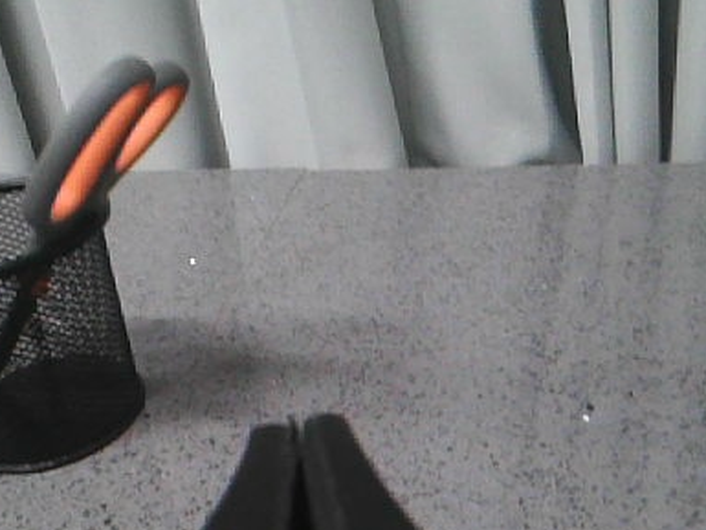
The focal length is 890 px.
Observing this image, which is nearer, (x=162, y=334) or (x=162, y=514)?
(x=162, y=514)

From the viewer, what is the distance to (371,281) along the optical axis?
47.7cm

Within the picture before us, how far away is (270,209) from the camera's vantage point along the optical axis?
566mm

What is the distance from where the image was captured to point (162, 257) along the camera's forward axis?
0.525 metres

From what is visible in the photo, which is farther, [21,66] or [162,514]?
[21,66]

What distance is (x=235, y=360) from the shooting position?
42.3cm

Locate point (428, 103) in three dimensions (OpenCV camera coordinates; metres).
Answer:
(0.052, -0.113, 0.629)

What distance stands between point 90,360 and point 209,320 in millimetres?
100

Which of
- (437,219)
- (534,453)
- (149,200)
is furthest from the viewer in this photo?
(149,200)

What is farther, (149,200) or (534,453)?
(149,200)

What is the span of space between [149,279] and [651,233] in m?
0.276

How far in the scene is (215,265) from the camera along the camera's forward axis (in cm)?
51.0

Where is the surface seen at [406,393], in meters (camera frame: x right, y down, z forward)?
(0.023, 0.055, 0.388)

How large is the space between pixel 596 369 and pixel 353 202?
8.57 inches

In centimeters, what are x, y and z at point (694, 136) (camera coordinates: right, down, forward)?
(21.6, -8.2, 58.6)

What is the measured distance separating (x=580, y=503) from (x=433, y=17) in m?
0.370

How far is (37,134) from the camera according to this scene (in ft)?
2.269

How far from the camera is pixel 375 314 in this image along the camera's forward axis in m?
0.447

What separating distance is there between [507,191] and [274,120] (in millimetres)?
177

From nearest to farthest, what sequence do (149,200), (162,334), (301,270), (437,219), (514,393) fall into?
(514,393) → (162,334) → (301,270) → (437,219) → (149,200)

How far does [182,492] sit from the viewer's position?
0.346 meters

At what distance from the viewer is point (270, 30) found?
1.951ft

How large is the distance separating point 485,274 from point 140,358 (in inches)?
7.13
